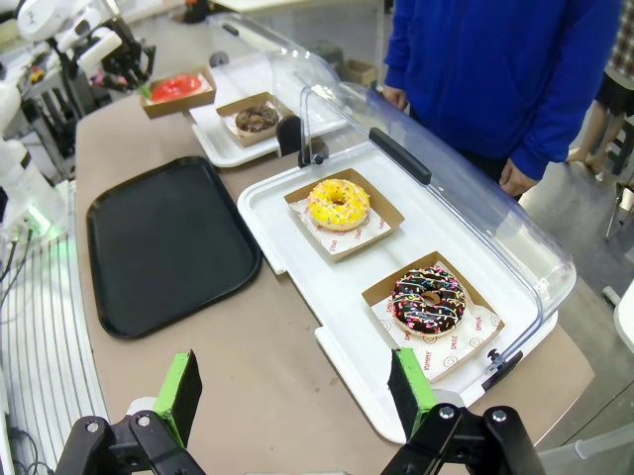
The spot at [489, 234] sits 33 cm from the camera.
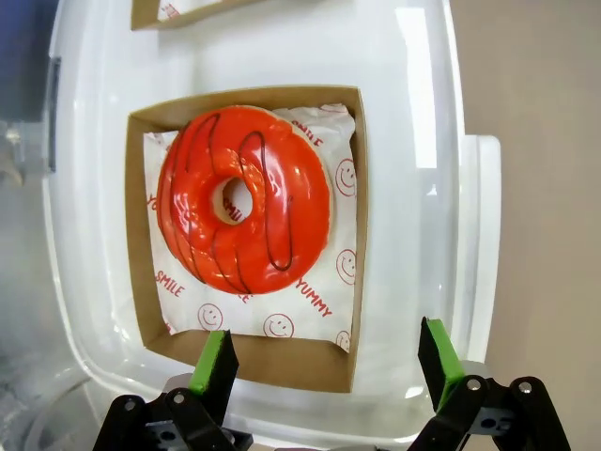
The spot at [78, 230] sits 24 cm from the camera.
